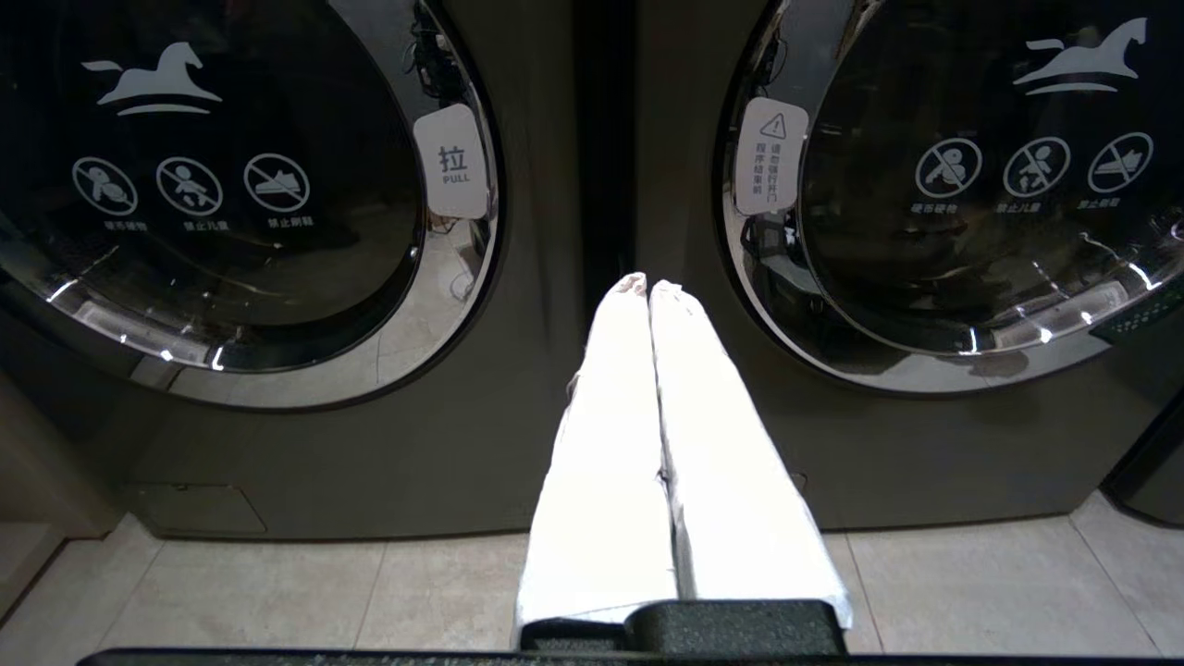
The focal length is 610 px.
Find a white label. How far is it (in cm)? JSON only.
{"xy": [450, 151], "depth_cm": 50.8}
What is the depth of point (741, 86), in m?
0.47
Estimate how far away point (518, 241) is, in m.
0.57
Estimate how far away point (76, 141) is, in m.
0.51
